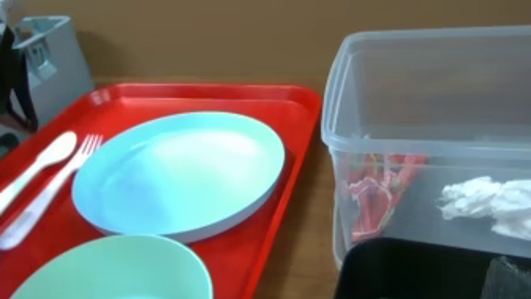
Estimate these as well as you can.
<question>Please find the distance between the white plastic fork at (16, 230) and the gripper's fingertips. Answer in cm. Roughly is fine. Return JSON.</question>
<answer>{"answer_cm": 38}</answer>
<question>Quick one: lateral offset from the jaws to the blue plate at (179, 179) (cm)? Roughly is fine. Return JSON. Count right as positive.</question>
<answer>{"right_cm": -5}</answer>
<question>Along the approach vector, what's the offset from the TCP to the blue plate at (179, 179) (cm)? Roughly is fine. Return JSON.</question>
<answer>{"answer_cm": 31}</answer>
